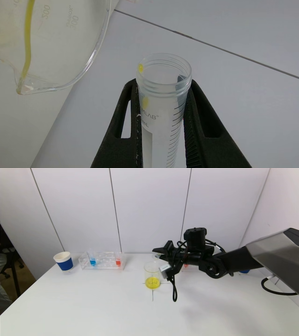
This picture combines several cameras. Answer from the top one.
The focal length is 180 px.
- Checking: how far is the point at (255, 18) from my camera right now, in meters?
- Somewhere near 0.444 m.
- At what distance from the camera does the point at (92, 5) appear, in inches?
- Somewhere near 12.6 in.
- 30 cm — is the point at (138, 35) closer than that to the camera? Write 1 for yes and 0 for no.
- 0
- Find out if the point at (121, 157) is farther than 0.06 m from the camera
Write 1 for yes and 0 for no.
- 1
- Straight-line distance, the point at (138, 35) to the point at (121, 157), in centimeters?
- Best guess: 35.7 cm.
